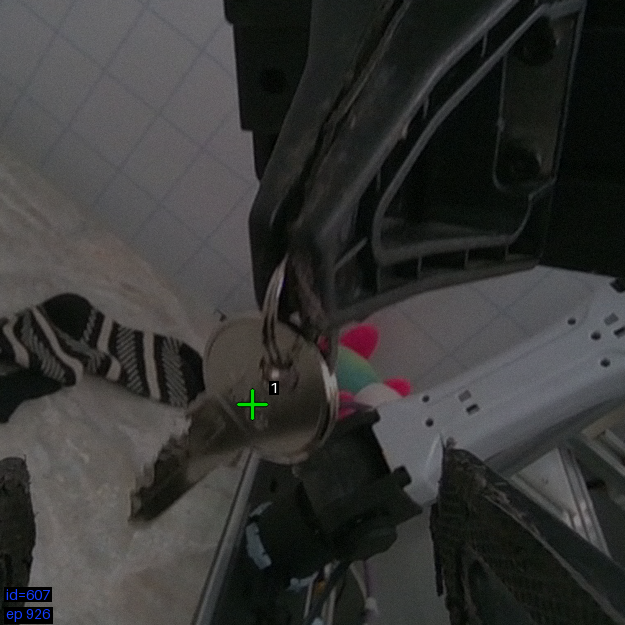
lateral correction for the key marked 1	0.2 centimeters to the right
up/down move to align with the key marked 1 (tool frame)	1.9 centimeters up
